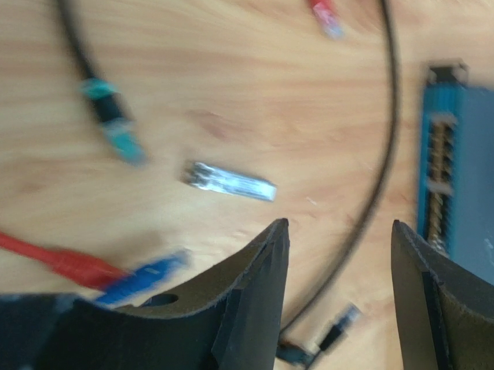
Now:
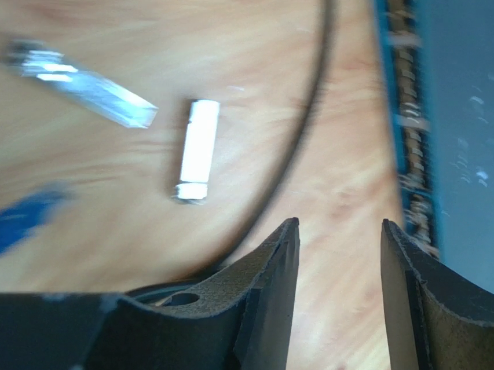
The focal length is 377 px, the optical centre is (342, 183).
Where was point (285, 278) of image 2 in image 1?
on the gripper
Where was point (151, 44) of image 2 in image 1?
[268, 161]
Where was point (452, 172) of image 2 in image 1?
hidden
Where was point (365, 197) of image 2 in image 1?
[383, 311]
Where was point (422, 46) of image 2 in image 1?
[452, 195]
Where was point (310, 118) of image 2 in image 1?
[359, 234]
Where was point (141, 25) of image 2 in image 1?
[266, 148]
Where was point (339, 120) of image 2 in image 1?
[377, 240]
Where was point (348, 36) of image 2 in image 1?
[397, 176]
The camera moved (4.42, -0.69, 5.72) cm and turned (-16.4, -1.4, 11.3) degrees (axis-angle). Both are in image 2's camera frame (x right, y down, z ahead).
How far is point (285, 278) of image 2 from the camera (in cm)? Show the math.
In image 1: it moves with the camera, so can't triangulate
Depth by eye: about 9.9 cm
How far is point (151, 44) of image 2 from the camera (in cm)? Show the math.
In image 1: (268, 161)
Lens distortion: small
Corrected for the turn = (268, 161) rotated by (16.4, 1.4, -11.3) degrees = (260, 64)
Shift in x = 260 - 151 = 109 px
Pixels from centre = 260 - 342 = -82 px
Depth = (focal length * move right - pixels from centre * move ahead) / shift = (377 * 4.42 - (-82) * 5.72) / 109 = (1666.34 - (-469.04)) / 109 = 2135.38 / 109 = 19.6 cm
